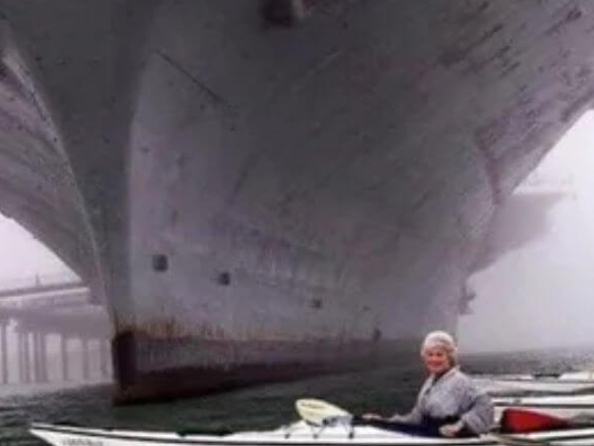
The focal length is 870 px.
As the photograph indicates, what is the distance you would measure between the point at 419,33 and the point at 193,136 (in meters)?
4.39

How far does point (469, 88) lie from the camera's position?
59.3ft

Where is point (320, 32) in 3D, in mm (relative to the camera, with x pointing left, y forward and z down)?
(-370, 13885, -3014)

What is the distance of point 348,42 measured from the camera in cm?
1442

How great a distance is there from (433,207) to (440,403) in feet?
45.8

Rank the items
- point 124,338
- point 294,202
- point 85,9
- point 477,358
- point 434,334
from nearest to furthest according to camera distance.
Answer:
point 434,334
point 85,9
point 124,338
point 294,202
point 477,358

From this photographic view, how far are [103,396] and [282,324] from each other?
10068 millimetres

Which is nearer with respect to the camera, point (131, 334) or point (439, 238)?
point (131, 334)

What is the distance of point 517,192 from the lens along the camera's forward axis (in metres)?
54.8

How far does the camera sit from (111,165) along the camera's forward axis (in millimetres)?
13314

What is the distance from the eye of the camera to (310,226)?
17.9 meters

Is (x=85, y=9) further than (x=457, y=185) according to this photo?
No

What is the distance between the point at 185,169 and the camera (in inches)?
560

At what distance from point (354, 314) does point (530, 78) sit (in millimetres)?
7146

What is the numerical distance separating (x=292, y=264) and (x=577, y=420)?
693 centimetres

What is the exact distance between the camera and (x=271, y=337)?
1756 centimetres

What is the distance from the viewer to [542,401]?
1293 cm

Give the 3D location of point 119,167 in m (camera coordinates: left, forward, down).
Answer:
(2.70, 13.29, -0.84)

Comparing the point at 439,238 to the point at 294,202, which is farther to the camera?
the point at 439,238

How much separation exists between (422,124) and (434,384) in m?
9.68

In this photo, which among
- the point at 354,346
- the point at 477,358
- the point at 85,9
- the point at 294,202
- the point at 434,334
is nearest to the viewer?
the point at 434,334

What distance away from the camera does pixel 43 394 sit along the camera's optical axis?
31.4m

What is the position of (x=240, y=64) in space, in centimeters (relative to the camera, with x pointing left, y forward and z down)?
(87, 1365, -246)
